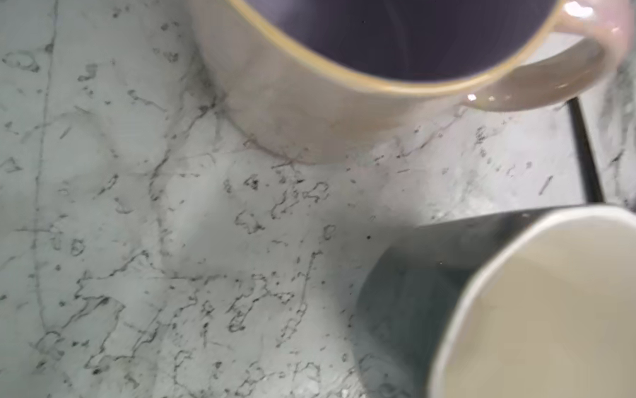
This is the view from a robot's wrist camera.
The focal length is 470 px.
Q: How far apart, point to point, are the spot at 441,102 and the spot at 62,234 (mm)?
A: 148 millimetres.
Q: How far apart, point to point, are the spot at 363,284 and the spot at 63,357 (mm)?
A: 104 millimetres.
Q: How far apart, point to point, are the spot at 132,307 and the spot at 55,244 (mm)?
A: 32 millimetres.
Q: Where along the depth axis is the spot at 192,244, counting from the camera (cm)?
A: 19.5 centimetres.
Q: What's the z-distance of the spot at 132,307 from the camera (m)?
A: 0.192 metres.
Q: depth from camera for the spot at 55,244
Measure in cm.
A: 18.9 centimetres.
